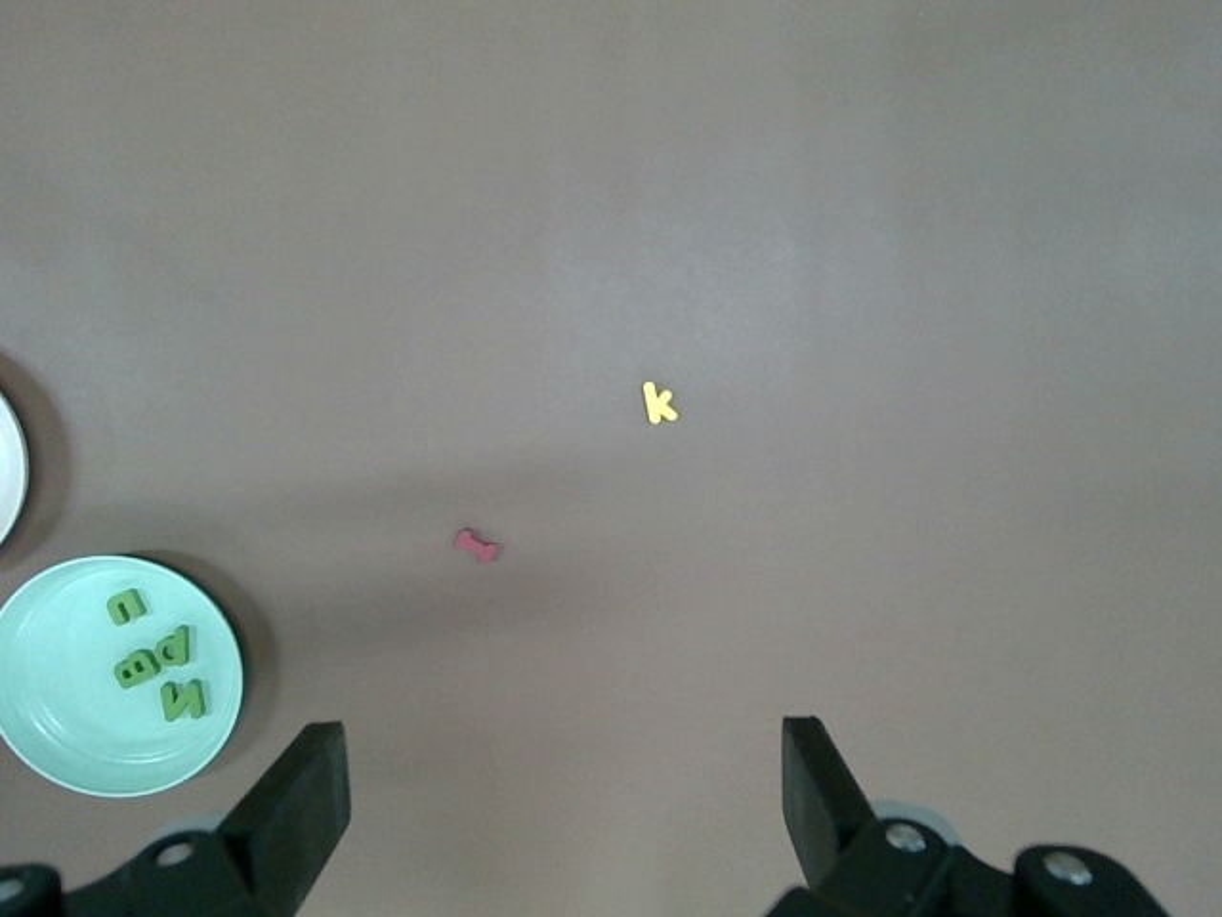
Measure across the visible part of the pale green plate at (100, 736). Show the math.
True size ≈ 19.7 cm
Opposite edges: (121, 556), (121, 795)
Size in pixels = 795 - 556 = 239 px
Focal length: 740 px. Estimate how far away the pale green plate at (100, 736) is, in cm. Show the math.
Depth = focal length · true size / size in pixels = 740 · 19.7 / 239 = 61.0 cm
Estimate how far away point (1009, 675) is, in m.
0.636
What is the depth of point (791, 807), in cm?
13.7
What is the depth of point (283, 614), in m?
0.605
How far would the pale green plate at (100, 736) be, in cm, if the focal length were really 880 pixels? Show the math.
Depth = focal length · true size / size in pixels = 880 · 19.7 / 239 = 72.5 cm
